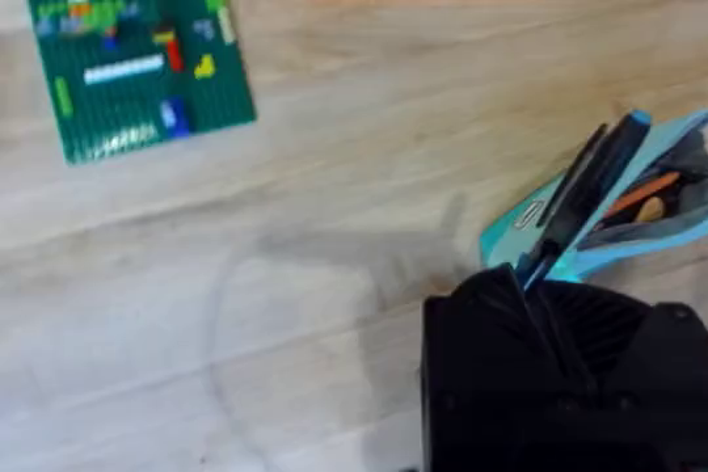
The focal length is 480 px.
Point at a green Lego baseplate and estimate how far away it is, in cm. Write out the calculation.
Position in the image: (144, 70)
Endpoints: (47, 84), (235, 39)
Apparent span = sqrt((235 - 47)^2 + (84 - 39)^2) = 193 px
Actual span ≈ 16.3 cm
Depth = focal length * actual span / apparent span = 480 * 16.3 / 193 = 40.5 cm
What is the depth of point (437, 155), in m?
0.455
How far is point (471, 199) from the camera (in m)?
0.456
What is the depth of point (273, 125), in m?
0.437
